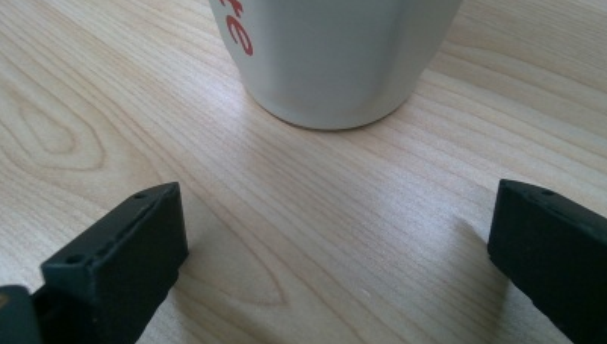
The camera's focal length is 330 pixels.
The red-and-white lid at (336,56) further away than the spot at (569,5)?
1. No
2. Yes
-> 1
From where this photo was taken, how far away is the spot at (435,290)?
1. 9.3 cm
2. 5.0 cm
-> 1
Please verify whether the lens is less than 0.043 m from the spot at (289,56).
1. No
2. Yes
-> 1
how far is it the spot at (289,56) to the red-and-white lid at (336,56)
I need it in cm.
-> 1.2 cm
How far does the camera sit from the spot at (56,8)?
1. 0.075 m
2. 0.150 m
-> 2
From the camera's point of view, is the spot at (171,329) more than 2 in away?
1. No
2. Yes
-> 2
